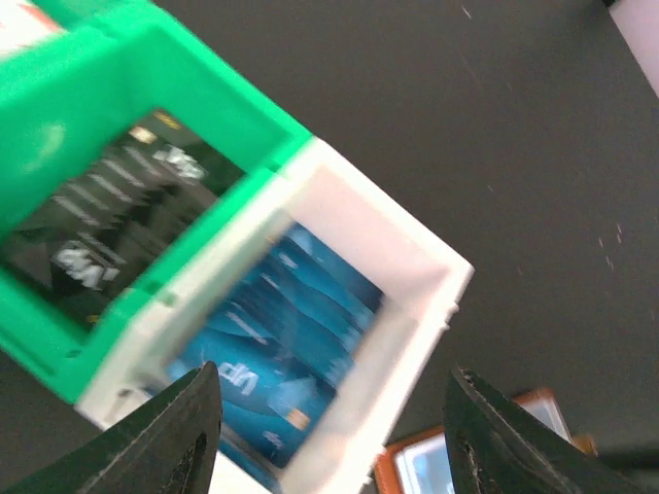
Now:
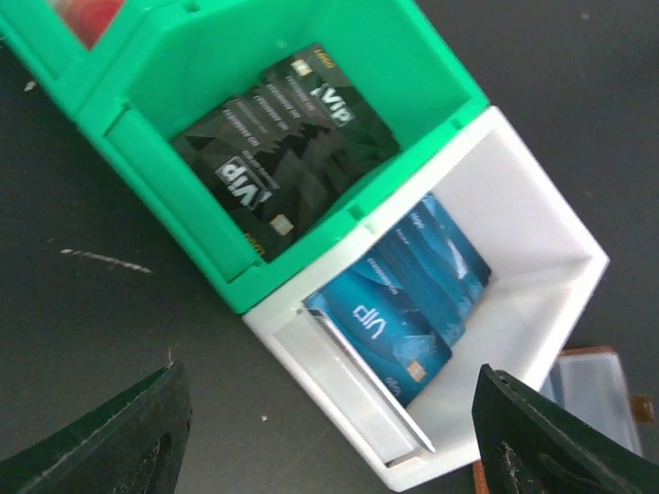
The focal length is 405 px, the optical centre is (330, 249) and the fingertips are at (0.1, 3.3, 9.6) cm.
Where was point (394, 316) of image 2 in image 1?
[265, 366]
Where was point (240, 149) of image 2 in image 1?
[77, 232]
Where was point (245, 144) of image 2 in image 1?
[82, 226]
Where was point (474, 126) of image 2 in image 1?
[296, 164]
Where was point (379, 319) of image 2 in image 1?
[247, 373]
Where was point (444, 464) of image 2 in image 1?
out of view
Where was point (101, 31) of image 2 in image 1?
out of view
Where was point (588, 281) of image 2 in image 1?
[449, 293]
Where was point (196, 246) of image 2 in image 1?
[12, 345]
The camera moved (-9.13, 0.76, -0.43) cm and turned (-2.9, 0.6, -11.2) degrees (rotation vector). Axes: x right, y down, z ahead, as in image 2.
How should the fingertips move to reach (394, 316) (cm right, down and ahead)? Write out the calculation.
Match in image 1: (265, 366)
Lens distortion: small
With the camera's turn undone = (265, 366) rotated by (2.9, -0.6, 11.2) degrees = (242, 329)
Shift in x = 242 - 394 = -152 px
Pixels from centre = 242 - 330 = -88 px
Depth = (focal length * move right - pixels from centre * move ahead) / shift = (405 * (-9.13) - (-88) * (-0.43)) / (-152) = (-3697.65 - 37.84) / (-152) = -3735.49 / (-152) = 24.6 cm
Right of the camera = (x - centre x) * depth / focal length = (394 - 330) * 24.6 / 405 = 3.9 cm
Down from the camera = (y - centre y) * depth / focal length = (316 - 249) * 24.6 / 405 = 4.1 cm
From the fingertips = (right, down, depth) - fingertips = (3.9, 4.1, 24.6) - (0.1, 3.3, 9.6) = (3.8, 0.8, 15.0) cm
Would closing now pinch that exact spot? no
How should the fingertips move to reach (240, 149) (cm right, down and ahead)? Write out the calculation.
Match in image 1: (77, 232)
Lens distortion: small
With the camera's turn undone = (77, 232) rotated by (2.9, -0.6, 11.2) degrees = (80, 161)
Shift in x = 80 - 240 = -160 px
Pixels from centre = 80 - 330 = -250 px
Depth = (focal length * move right - pixels from centre * move ahead) / shift = (405 * (-9.13) - (-250) * (-0.43)) / (-160) = (-3697.65 - 107.5) / (-160) = -3805.15 / (-160) = 23.8 cm
Right of the camera = (x - centre x) * depth / focal length = (240 - 330) * 23.8 / 405 = -5.3 cm
Down from the camera = (y - centre y) * depth / focal length = (149 - 249) * 23.8 / 405 = -5.9 cm
From the fingertips = (right, down, depth) - fingertips = (-5.3, -5.9, 23.8) - (0.1, 3.3, 9.6) = (-5.4, -9.2, 14.2) cm
Would closing now pinch that exact spot? no
